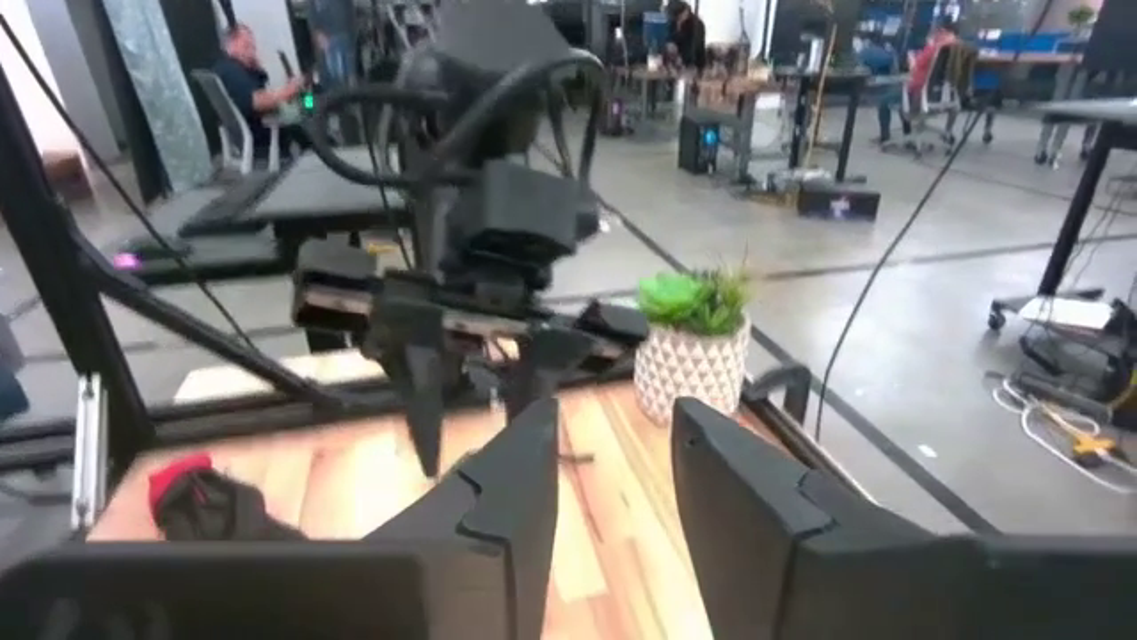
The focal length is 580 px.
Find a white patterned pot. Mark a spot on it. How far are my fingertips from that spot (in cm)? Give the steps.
Where the fingertips would meet: at (619, 422), depth ~ 10.9 cm
White patterned pot: at (688, 365), depth ~ 64.5 cm
Ahead = object depth - fingertip depth = 64.5 - 10.9 = 53.6 cm
Right of the fingertips ~ 12.9 cm
Down from the fingertips ~ 2.7 cm
Distance = sqrt(ahead**2 + right**2 + down**2) = sqrt(53.6**2 + 12.9**2 + 2.7**2) = 55.2 cm
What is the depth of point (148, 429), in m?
0.66
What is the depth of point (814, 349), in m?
2.57
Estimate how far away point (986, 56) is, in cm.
543.0
